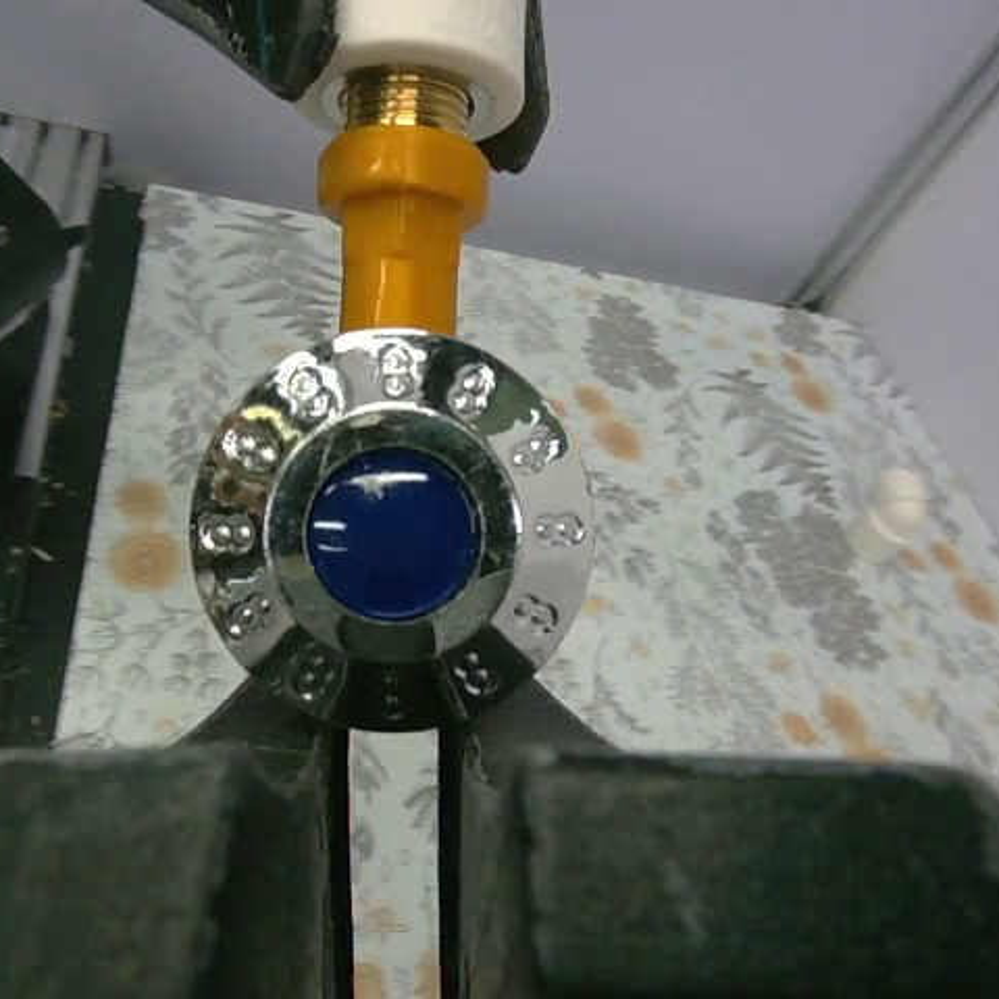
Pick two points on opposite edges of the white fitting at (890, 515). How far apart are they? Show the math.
Real size ≈ 7.0 cm
Edge pixels: (863, 558), (916, 476)
Size in pixels = √((916 - 863)² + (558 - 476)²) = 98 px
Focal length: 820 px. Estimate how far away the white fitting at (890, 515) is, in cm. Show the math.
Depth = focal length × real size / size in pixels = 820 × 7.0 / 98 = 58.6 cm
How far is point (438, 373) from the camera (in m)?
0.08
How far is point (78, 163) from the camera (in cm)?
63.2
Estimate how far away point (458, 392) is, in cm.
8.2
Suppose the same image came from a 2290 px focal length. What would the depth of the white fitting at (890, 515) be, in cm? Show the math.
Depth = focal length × real size / size in pixels = 2290 × 7.0 / 98 = 163.6 cm
